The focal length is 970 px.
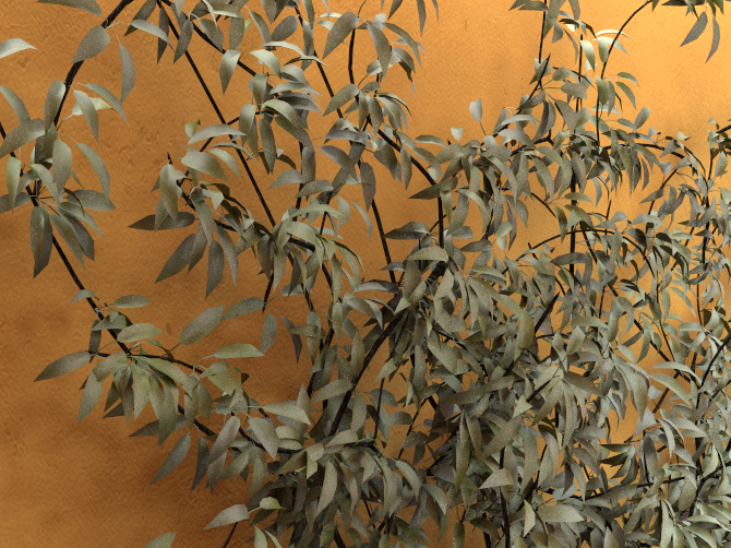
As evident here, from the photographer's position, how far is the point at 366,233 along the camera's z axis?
185 cm

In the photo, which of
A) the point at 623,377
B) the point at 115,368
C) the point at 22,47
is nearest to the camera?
the point at 115,368

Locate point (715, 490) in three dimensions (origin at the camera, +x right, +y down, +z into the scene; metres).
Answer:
(0.66, 0.41, 1.80)

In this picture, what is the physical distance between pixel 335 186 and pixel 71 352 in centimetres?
48

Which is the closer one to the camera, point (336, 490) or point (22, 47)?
point (22, 47)

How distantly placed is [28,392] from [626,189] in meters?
1.49

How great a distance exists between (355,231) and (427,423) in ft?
1.30

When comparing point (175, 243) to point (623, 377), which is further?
point (623, 377)

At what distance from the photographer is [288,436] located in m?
1.31

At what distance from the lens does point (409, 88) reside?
1927 millimetres

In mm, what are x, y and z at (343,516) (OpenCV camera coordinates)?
(-35, 384, 1511)

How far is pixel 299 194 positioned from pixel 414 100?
57 cm

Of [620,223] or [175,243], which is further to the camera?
[620,223]

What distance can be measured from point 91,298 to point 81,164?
24 cm

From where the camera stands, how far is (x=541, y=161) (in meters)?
1.66

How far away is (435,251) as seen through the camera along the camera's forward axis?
4.99ft

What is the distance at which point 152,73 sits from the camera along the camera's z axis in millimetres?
1591

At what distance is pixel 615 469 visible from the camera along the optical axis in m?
2.29

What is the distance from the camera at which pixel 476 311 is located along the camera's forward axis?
5.11 ft

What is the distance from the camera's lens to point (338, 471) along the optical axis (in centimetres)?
138

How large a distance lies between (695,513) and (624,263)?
0.57m

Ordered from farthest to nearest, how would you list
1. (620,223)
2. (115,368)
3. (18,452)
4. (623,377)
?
1. (620,223)
2. (623,377)
3. (18,452)
4. (115,368)

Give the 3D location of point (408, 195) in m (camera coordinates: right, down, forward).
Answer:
(0.09, -0.15, 1.92)
